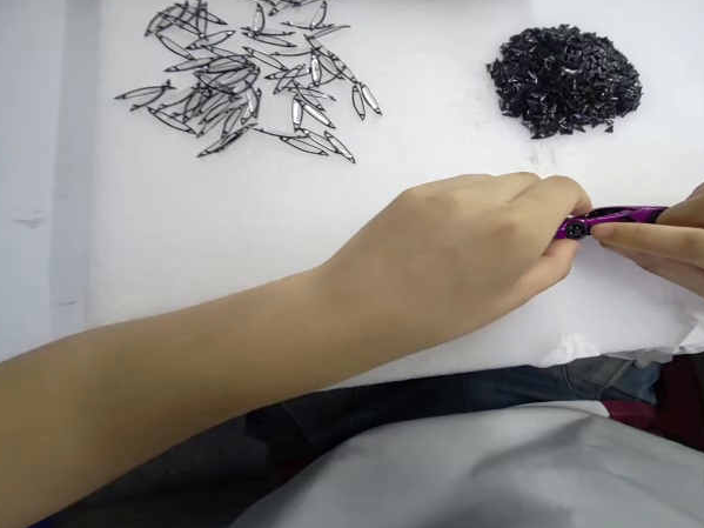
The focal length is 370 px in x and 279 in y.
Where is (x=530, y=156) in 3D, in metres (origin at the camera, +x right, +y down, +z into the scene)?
(0.098, -0.079, 0.181)

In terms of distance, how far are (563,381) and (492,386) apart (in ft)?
0.233

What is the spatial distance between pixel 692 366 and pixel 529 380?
0.538 meters

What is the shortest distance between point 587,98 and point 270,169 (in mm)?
176

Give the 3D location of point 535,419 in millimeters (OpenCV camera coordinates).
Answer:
(144, 161, 297)

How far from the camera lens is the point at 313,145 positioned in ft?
0.608

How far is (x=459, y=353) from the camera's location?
187 millimetres

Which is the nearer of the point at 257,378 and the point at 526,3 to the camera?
the point at 257,378

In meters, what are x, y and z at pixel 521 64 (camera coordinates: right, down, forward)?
(0.090, -0.144, 0.167)

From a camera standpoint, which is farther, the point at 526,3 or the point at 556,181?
the point at 526,3

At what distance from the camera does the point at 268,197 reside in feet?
0.622

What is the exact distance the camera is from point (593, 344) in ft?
0.586

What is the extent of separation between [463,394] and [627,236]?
0.284 m

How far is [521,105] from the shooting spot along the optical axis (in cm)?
17.2

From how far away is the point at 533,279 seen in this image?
0.135 m

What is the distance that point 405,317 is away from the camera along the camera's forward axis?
124 millimetres

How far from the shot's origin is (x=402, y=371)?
191mm

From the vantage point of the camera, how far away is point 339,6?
181 mm

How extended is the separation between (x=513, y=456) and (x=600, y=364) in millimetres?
120

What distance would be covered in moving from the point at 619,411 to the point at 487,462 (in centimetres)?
15.3
